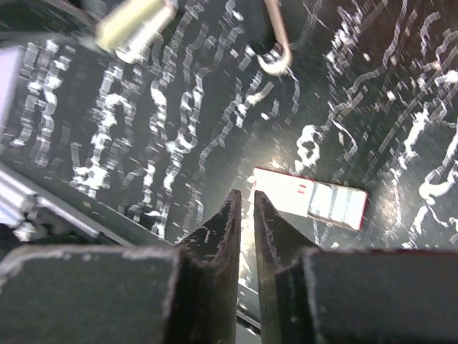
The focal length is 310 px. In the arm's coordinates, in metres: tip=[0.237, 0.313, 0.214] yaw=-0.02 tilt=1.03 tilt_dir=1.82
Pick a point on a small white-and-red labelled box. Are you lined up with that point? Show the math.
Small white-and-red labelled box: at (334, 204)
Where the gripper would land, going straight down: (323, 195)
Error right in the image ≈ 0.011 m
Error up in the image ≈ -0.009 m
Image right, in the arm's axes = (cos(yaw), sin(yaw)) = (cos(-0.02), sin(-0.02)) = (1.000, -0.020)
Image up, in the arm's axes = (-sin(yaw), cos(yaw)) = (0.020, 1.000)
Move = error right * image right + error up * image up = 0.011 * (1.000, -0.020) + (-0.009) * (0.020, 1.000) = (0.011, -0.009) m
New position = tip + move = (0.237, 0.313) + (0.011, -0.009) = (0.248, 0.304) m
Length of the move = sqrt(0.011^2 + (-0.009)^2) = 0.014 m
Lined up (within 0.02 m)? 0.014 < 0.02, so yes
